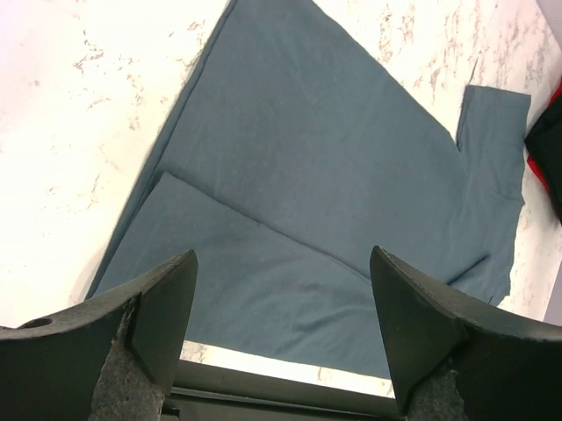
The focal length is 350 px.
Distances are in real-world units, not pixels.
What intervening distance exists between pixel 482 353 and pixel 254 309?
0.31m

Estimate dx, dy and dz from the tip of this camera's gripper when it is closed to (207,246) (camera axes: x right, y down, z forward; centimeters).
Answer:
(-7.1, 1.4, 17.3)

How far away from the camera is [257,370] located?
367 millimetres

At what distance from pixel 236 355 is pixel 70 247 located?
0.19 meters

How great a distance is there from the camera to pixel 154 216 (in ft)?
0.96

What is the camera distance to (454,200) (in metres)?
0.52

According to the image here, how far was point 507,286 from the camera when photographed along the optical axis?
2.096ft

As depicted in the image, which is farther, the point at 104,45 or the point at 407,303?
the point at 104,45

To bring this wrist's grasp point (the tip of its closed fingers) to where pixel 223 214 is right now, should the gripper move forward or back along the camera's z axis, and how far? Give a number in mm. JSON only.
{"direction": "forward", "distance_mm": 177}

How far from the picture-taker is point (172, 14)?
0.928 feet

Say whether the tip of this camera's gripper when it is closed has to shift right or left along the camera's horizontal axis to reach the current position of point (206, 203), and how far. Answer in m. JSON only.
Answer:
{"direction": "left", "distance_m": 0.071}

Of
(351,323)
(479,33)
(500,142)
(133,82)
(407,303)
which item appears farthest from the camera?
(500,142)

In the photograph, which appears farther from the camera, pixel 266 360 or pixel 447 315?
pixel 266 360

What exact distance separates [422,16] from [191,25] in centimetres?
31.4

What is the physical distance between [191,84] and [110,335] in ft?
0.87

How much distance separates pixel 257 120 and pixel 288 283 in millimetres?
174

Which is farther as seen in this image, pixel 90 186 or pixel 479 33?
pixel 479 33

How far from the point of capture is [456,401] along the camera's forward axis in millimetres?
74

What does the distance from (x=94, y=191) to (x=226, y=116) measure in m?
0.13

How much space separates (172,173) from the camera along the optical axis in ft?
0.97

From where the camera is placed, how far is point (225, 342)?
0.34 metres

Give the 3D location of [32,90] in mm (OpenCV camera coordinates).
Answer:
(-179, -86, 240)

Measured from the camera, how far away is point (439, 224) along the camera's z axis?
506 mm

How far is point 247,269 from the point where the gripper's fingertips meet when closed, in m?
0.20

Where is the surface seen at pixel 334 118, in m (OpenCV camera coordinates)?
(0.054, -0.104, 0.383)

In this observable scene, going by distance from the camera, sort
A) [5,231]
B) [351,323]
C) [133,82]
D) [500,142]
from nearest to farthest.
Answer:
[5,231], [133,82], [351,323], [500,142]

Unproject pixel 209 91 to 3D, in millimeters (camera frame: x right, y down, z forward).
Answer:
(-68, -107, 306)
